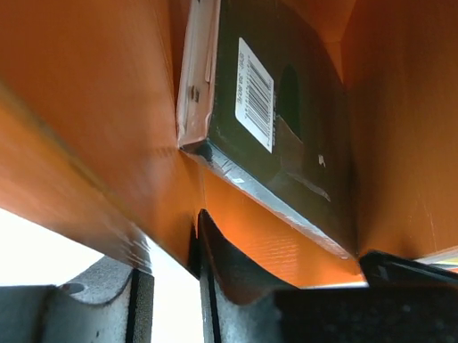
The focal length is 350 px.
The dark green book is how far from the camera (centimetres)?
16.1 centimetres.
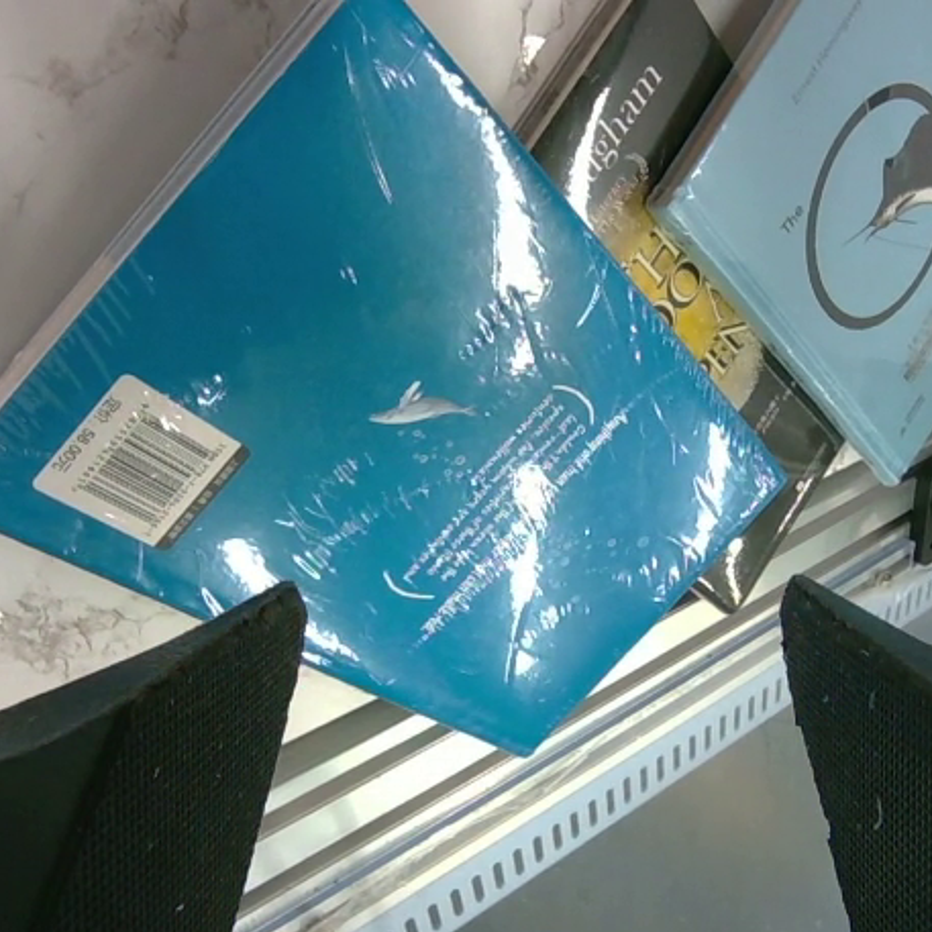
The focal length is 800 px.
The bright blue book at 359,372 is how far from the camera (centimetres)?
20.3 centimetres.
